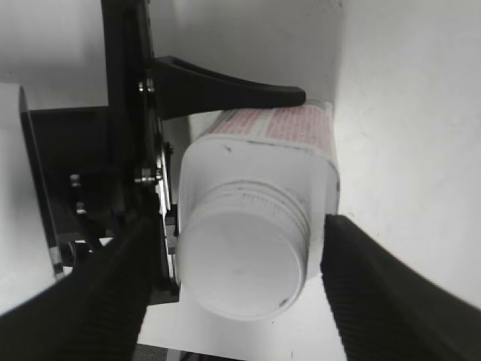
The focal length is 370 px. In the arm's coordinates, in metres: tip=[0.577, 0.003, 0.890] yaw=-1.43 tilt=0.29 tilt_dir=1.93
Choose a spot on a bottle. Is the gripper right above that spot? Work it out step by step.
Bottle: at (259, 187)
Spot straight below the gripper: (238, 244)
Error right in the picture ≈ 0.006 m
Error up in the picture ≈ 0.020 m
Picture right, in the arm's axes = (cos(yaw), sin(yaw)) = (cos(-1.43), sin(-1.43)) = (0.140, -0.990)
Picture up, in the arm's axes = (-sin(yaw), cos(yaw)) = (0.990, 0.140)
Move = error right * picture right + error up * picture up = 0.006 * (0.140, -0.990) + 0.020 * (0.990, 0.140) = (0.021, -0.003) m
Goal = tip + move = (0.577, 0.003) + (0.021, -0.003) = (0.598, 0.000) m
Length of the move = sqrt(0.021^2 + (-0.003)^2) = 0.021 m
Lined up (within 0.02 m)? 0.021 >= 0.02, so no
